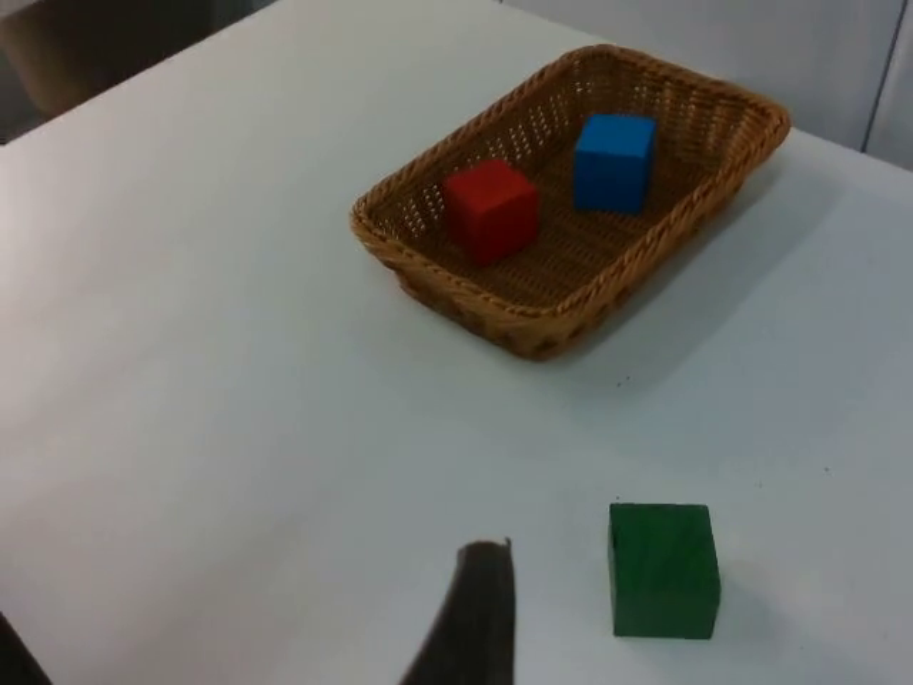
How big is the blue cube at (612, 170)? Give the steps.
Actual size ≈ 6.8 cm
Edge pixels: (609, 210), (617, 116)
Size in the image = √((617 − 609)² + (210 − 116)²) = 94 px
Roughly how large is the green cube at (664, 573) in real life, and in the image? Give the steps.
Actual size ≈ 6.7 cm
Edge pixels: (664, 504), (664, 637)
Size in the image = 637 − 504 = 133 px
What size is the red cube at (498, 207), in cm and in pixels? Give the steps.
Actual size ≈ 7.2 cm
Edge pixels: (449, 228), (537, 192)
Size in the image = √((537 − 449)² + (228 − 192)²) = 95 px
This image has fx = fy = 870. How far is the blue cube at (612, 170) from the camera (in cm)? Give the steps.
Depth = focal length × actual size ÷ size in the image = 870 × 6.8 ÷ 94 = 62.9 cm
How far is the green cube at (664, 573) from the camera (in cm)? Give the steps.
Depth = focal length × actual size ÷ size in the image = 870 × 6.7 ÷ 133 = 43.8 cm
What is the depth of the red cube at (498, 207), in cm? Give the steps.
Depth = focal length × actual size ÷ size in the image = 870 × 7.2 ÷ 95 = 65.9 cm
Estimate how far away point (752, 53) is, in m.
0.742
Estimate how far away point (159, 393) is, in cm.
59.5
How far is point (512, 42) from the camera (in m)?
0.862
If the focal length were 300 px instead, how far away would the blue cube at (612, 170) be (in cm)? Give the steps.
Depth = focal length × actual size ÷ size in the image = 300 × 6.8 ÷ 94 = 21.7 cm
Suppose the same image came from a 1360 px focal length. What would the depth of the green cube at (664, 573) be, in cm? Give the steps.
Depth = focal length × actual size ÷ size in the image = 1360 × 6.7 ÷ 133 = 68.5 cm
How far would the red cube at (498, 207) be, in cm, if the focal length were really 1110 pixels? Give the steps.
Depth = focal length × actual size ÷ size in the image = 1110 × 7.2 ÷ 95 = 84.1 cm
